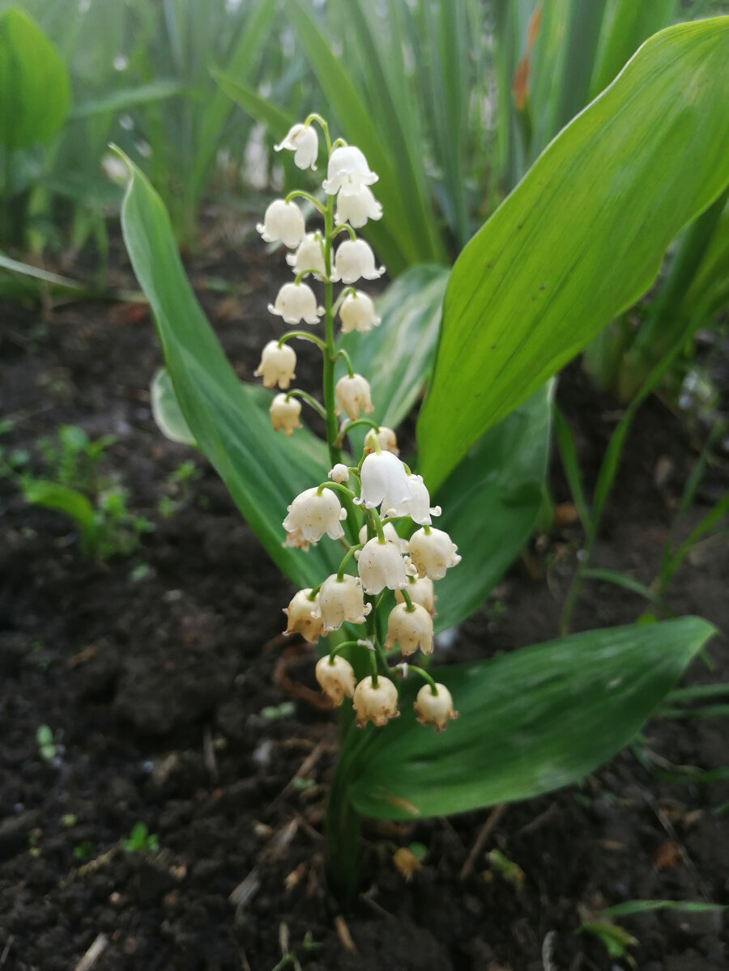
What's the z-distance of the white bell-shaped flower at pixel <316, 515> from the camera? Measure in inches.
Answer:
4.7 inches
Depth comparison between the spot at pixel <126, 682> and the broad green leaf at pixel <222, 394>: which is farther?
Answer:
the spot at pixel <126, 682>
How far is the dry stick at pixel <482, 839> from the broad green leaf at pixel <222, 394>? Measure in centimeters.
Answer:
10.7 centimeters
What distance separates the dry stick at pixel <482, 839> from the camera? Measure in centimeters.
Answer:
17.9 centimeters
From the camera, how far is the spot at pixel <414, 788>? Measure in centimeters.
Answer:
15.1 centimeters
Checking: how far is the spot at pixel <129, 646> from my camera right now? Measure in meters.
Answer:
0.213 meters
